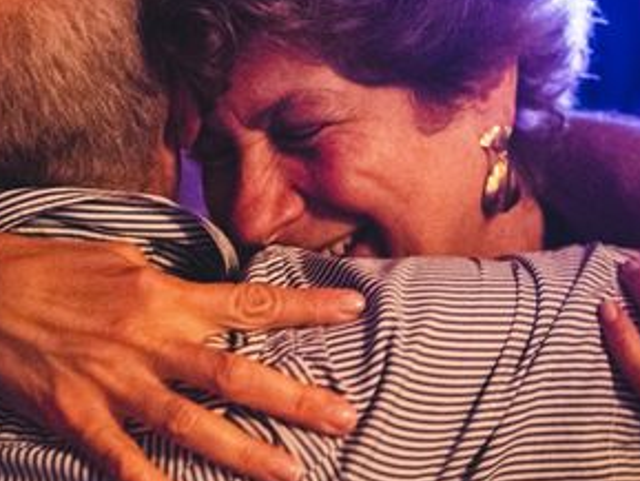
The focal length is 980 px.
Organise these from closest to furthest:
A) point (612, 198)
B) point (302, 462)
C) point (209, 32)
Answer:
1. point (302, 462)
2. point (209, 32)
3. point (612, 198)

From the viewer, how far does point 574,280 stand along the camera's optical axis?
3.90 ft

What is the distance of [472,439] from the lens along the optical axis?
1.07 metres

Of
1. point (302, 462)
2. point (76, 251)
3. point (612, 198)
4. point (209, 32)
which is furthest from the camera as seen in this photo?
point (612, 198)

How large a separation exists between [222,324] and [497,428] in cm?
32

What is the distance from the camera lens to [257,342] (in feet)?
3.61

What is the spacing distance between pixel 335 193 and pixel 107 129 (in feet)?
1.52

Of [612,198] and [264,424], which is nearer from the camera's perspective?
[264,424]

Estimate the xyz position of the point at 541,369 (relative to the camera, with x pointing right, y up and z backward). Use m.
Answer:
(0.24, -0.14, -1.11)

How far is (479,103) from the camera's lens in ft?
5.67

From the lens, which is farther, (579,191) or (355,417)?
(579,191)

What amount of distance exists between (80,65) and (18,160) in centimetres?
15

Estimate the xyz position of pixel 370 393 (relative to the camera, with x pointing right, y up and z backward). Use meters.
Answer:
(0.05, -0.16, -1.04)

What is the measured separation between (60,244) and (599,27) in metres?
3.58

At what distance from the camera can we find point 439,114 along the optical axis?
1671 mm

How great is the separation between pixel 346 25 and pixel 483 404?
69 centimetres

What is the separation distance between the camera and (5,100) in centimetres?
118

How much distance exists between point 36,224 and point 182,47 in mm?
352

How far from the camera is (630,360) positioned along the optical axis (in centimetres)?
115

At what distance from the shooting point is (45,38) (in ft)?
3.87

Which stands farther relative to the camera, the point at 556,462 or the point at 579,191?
the point at 579,191

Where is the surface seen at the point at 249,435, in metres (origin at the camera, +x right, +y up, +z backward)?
(-0.07, -0.20, -1.01)

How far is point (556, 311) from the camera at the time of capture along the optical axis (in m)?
1.14
